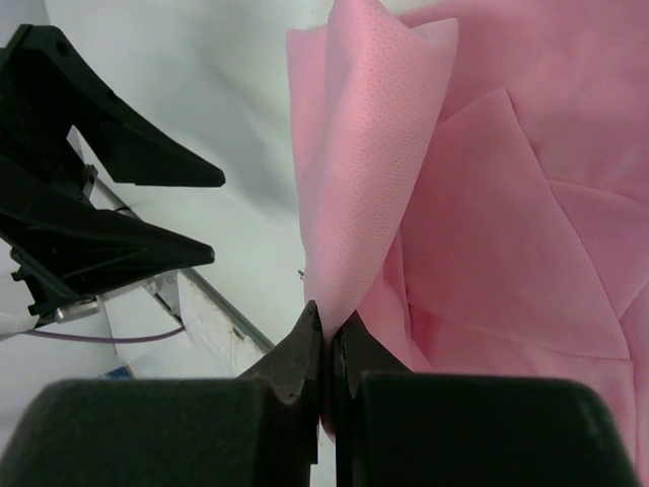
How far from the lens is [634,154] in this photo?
14.7 cm

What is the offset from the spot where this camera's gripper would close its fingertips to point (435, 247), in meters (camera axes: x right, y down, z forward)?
(0.059, -0.023, 0.068)

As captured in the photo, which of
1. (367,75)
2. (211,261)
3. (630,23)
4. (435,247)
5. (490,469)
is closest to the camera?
(490,469)

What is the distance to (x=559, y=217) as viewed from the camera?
0.17 meters

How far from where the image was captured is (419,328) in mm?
239

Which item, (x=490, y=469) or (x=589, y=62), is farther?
(x=589, y=62)

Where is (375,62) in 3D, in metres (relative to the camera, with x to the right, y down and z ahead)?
(0.012, -0.049, 0.105)

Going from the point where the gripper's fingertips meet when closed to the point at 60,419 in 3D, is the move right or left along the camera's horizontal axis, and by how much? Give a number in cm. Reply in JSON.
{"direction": "left", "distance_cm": 2.0}

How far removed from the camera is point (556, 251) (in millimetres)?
172

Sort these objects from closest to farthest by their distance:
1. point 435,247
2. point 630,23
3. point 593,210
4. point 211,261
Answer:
point 630,23
point 593,210
point 435,247
point 211,261

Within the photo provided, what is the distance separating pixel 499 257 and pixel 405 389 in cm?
17.6

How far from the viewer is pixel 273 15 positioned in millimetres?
260

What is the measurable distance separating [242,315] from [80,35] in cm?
41.8

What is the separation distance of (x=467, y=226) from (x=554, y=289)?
0.158 ft

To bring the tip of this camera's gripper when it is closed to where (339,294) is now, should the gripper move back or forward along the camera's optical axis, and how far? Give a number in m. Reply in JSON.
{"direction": "back", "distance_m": 0.038}

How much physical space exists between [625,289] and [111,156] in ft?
0.93

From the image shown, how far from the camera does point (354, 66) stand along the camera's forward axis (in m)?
0.11

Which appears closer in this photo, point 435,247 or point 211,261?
point 435,247

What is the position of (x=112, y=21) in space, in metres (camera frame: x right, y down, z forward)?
(-0.238, -0.245, 0.431)

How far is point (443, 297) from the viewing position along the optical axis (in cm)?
22.3

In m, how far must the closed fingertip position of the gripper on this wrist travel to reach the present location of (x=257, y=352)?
0.32

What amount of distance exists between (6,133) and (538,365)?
0.916 feet

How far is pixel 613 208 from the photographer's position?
15.4 cm

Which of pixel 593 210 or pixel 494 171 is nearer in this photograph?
pixel 593 210

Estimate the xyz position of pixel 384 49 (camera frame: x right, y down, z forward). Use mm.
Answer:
(15, -52, 105)

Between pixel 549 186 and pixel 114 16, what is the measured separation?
0.47 m

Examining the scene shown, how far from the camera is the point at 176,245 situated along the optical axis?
0.727ft
